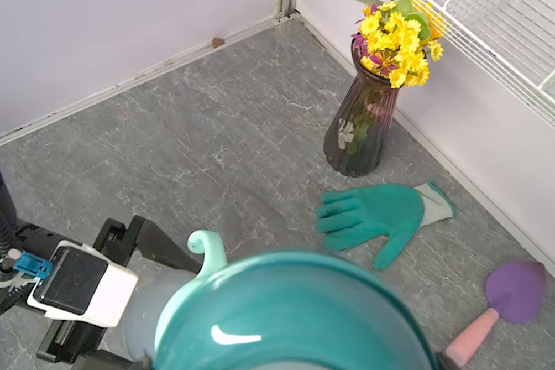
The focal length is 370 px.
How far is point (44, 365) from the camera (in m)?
0.452
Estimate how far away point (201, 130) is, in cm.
64.8
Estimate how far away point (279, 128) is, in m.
0.665
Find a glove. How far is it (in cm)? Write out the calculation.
Pixel: (364, 213)
Edges: (327, 235), (445, 218)
Size in pixels = √((445 − 327)² + (235 − 218)²) = 119 px
Actual size ≈ 19.5 cm
Distance = focal length × actual size ÷ size in pixels = 370 × 19.5 ÷ 119 = 60.6 cm
